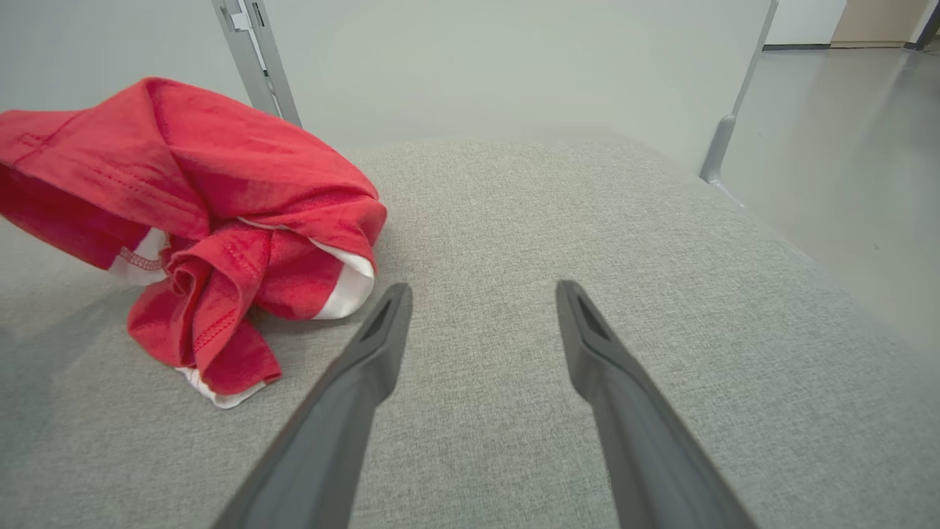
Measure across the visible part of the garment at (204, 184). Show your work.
Real size: about 12.4 cm
Endpoints: (118, 277), (269, 114)
Size in the image = sqrt((269 - 118)^2 + (277 - 114)^2) = 222 px
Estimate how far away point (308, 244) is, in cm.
18.8
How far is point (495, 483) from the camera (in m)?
0.153
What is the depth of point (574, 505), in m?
0.148
